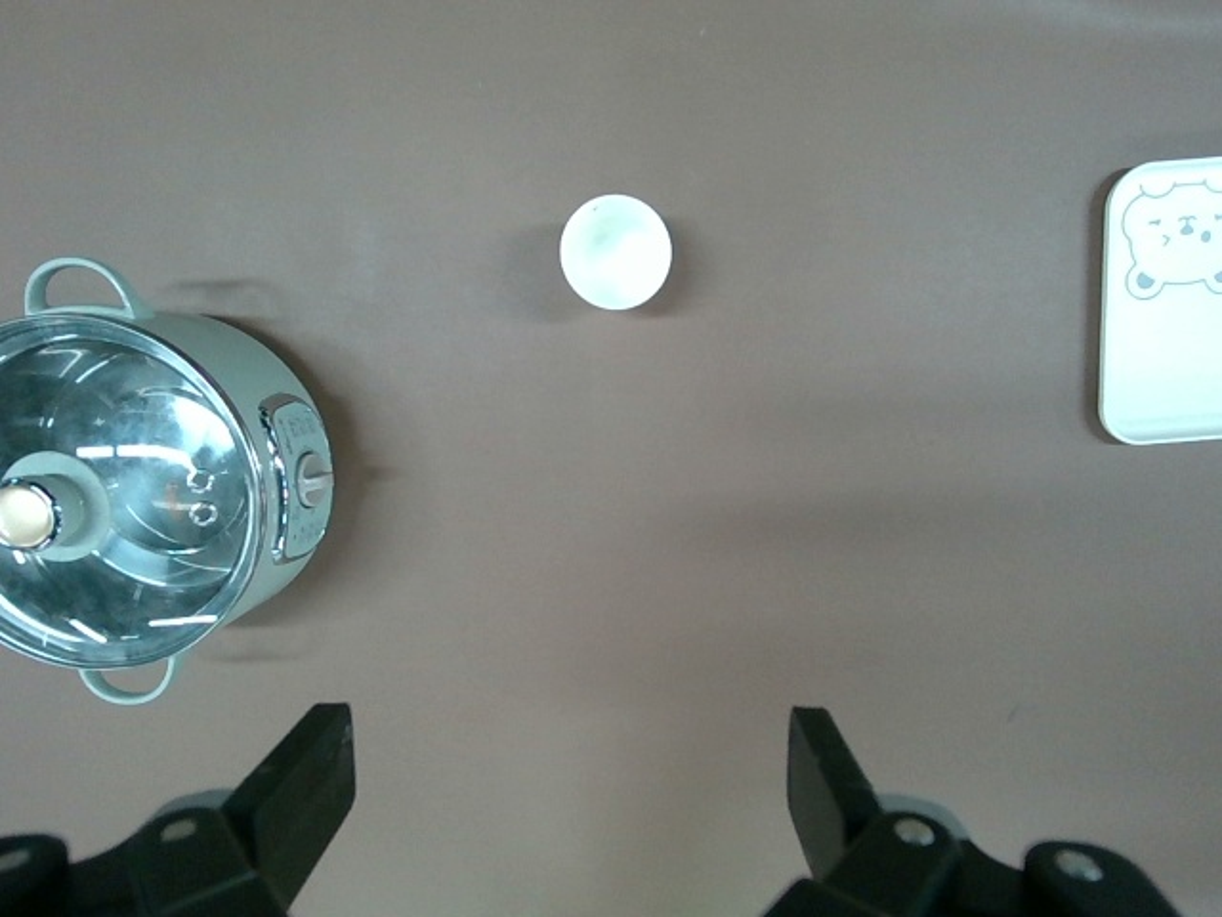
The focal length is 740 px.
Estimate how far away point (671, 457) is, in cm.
61.8
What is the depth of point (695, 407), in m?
0.611
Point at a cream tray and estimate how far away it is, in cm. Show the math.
Pixel: (1158, 363)
Endpoints: (1158, 161), (1158, 444)
Size in pixels = 444 - 161 = 283 px
Physical size: about 22.3 cm
Distance from the camera = focal length * physical size / size in pixels = 740 * 22.3 / 283 = 58.3 cm
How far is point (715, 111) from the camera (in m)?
0.574
